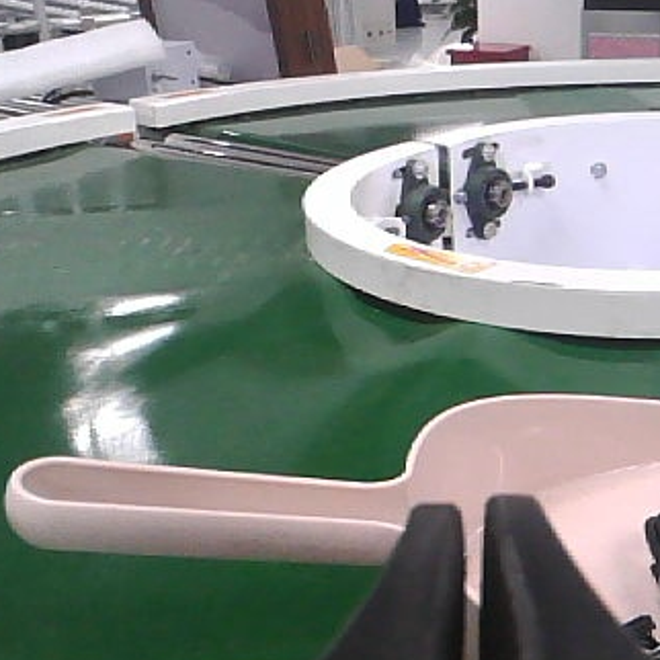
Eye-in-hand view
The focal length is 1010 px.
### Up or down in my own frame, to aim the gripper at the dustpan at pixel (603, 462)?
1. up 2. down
2. down

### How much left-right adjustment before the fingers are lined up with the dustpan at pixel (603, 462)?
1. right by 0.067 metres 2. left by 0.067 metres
1. right by 0.067 metres

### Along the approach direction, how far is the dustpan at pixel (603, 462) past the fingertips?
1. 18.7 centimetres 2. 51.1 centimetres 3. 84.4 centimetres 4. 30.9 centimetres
4. 30.9 centimetres

